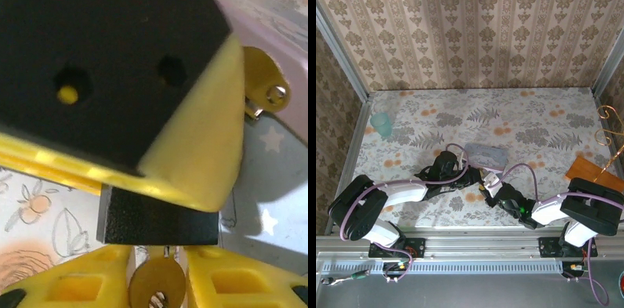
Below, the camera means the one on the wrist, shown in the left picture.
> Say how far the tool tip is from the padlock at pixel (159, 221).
The padlock at pixel (159, 221) lies roughly 28 millimetres from the fingertips.
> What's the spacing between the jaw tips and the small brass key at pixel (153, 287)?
Measured from the fingertips, the small brass key at pixel (153, 287) is 20 millimetres away.
